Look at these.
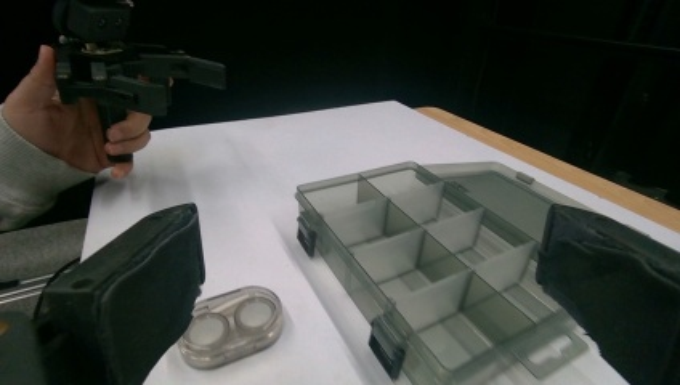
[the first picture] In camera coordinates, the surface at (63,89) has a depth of 25.0 centimetres.
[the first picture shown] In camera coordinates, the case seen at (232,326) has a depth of 21.1 centimetres.
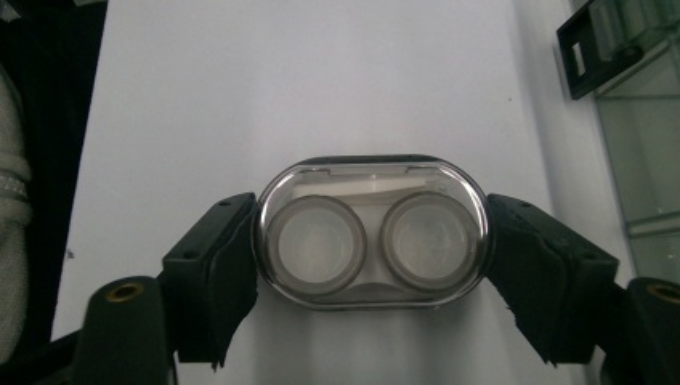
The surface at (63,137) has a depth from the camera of 20.5 centimetres.
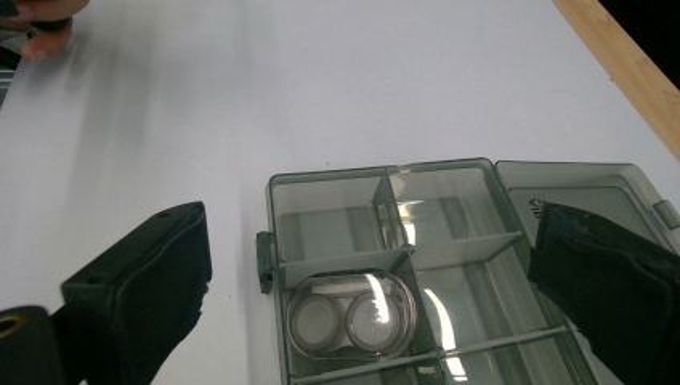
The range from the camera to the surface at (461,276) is 20.9 centimetres.
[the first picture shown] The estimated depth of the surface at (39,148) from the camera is 32.1 centimetres.
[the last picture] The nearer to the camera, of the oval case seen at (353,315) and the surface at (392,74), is the oval case seen at (353,315).
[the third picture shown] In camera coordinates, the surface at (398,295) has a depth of 15.9 centimetres.
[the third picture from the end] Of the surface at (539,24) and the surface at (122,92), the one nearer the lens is the surface at (122,92).
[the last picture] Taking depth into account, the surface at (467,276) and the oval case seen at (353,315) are 8.7 centimetres apart.
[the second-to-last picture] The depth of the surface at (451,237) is 8.3 centimetres.
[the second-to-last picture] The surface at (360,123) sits 12.1 centimetres from the camera.
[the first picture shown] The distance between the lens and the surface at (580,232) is 6.9 centimetres.
